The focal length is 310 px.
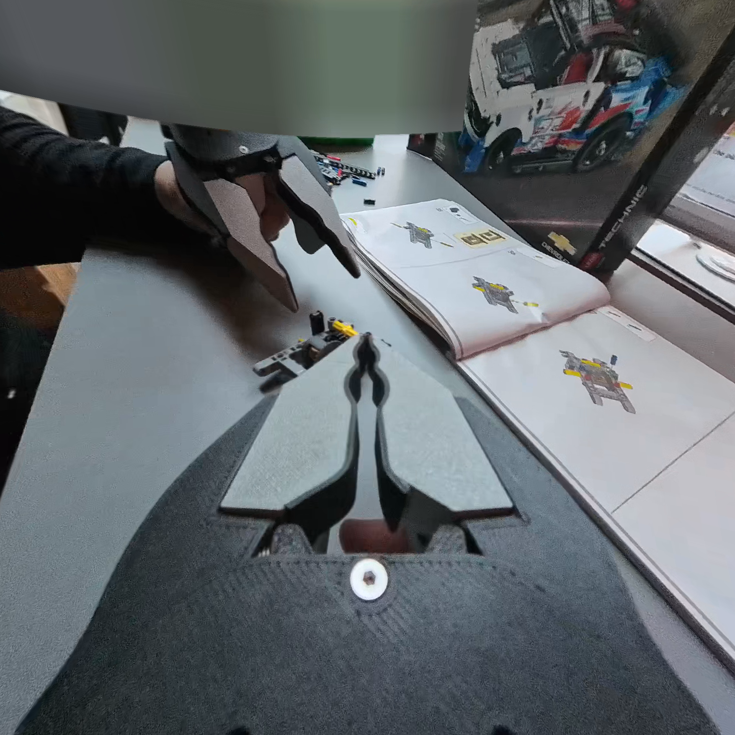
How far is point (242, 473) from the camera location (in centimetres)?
7.2

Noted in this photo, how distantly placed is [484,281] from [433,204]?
194 mm

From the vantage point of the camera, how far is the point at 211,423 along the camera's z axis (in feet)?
0.63

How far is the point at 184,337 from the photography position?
0.782 feet

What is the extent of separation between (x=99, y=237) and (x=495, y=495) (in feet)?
1.40

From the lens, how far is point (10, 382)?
0.21 metres

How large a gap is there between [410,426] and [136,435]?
0.18 m

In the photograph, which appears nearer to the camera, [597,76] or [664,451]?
[664,451]

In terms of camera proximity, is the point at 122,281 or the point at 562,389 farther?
the point at 122,281

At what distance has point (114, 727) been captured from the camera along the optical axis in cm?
3.6

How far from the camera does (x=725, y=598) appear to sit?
0.488ft

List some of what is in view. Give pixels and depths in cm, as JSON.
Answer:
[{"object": "lego box", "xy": [577, 159], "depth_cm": 31.2}]

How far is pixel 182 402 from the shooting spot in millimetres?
201

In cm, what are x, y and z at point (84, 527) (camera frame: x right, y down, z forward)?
(-13.9, 7.9, 15.2)

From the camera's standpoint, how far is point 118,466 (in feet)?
0.56

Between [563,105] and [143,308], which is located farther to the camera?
[563,105]

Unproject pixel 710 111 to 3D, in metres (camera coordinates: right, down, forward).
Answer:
(0.263, -0.196, 0.236)

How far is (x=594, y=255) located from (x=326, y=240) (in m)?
0.28
